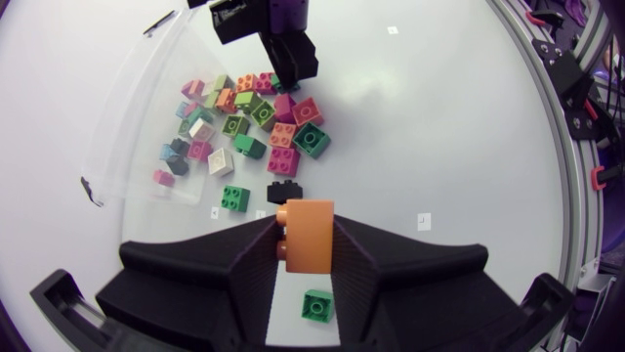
Distance, the black brick at pixel [284, 191] to the lone green brick at pixel [316, 305]? Measure in m. Tell me briefly.
0.135 meters or so.
Distance, pixel [226, 20] to pixel [256, 88]? Measure in m. Tell me briefly.
0.152 meters or so.
Distance, pixel [184, 89] to pixel [319, 15]? Measure in m. Tell me briefly.
0.281 meters or so.
Distance, pixel [122, 124] to pixel [401, 158]? Measure in m. Tell me briefly.
0.316 meters or so.
